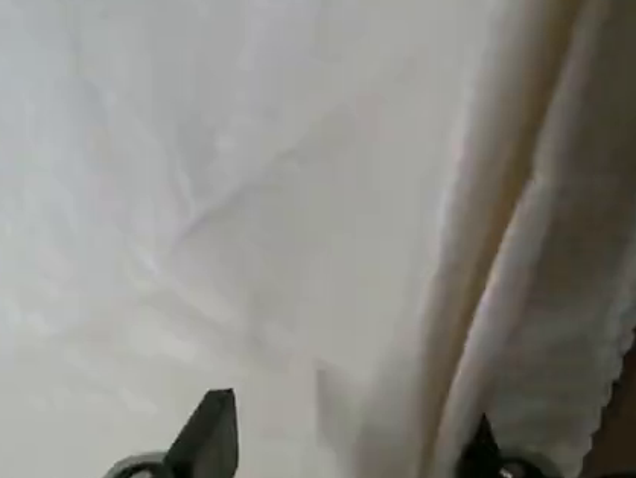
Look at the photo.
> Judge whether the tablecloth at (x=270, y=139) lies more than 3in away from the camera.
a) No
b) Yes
b)
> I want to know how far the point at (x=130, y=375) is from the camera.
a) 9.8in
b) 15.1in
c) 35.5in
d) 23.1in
a)
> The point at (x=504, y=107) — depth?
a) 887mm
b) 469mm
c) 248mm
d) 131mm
d)
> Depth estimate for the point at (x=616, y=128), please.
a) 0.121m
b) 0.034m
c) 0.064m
a)
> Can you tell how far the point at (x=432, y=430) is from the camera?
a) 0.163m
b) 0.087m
a)
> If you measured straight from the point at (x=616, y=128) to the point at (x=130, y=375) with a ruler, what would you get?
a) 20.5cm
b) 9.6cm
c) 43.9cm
a)
